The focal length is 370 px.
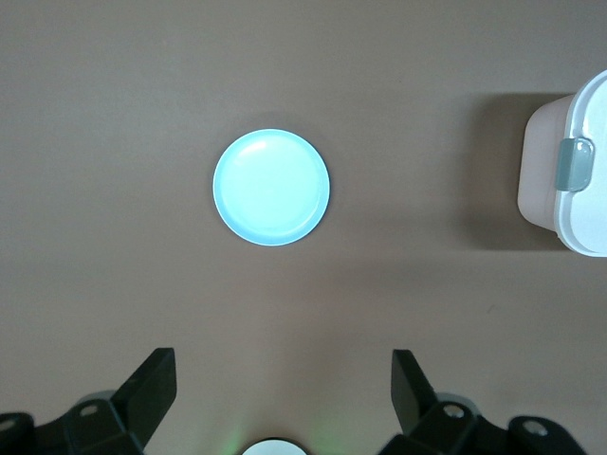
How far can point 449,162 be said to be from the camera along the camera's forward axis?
602 millimetres

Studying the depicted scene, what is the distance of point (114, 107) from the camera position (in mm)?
575

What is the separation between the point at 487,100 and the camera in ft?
1.916

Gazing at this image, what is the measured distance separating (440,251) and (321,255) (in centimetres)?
20.4

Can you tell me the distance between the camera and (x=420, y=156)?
59.9 cm

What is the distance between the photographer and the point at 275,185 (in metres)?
0.601

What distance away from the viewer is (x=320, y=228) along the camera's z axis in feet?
2.027

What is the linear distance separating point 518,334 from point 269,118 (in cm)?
57.8

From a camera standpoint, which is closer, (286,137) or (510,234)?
(286,137)

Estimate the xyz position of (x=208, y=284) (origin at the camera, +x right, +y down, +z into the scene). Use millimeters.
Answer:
(-169, 92, 631)

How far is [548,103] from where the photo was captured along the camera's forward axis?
0.585 m

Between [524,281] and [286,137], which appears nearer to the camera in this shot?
[286,137]

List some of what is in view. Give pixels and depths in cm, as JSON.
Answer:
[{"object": "box", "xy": [568, 176], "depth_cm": 45.5}, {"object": "blue plate", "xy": [272, 187], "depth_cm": 60.1}]

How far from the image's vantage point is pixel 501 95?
583 millimetres

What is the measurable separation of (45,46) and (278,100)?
1.193ft

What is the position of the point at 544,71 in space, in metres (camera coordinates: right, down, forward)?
(0.378, -0.254, 0.578)

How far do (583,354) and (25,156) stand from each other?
102.7 centimetres
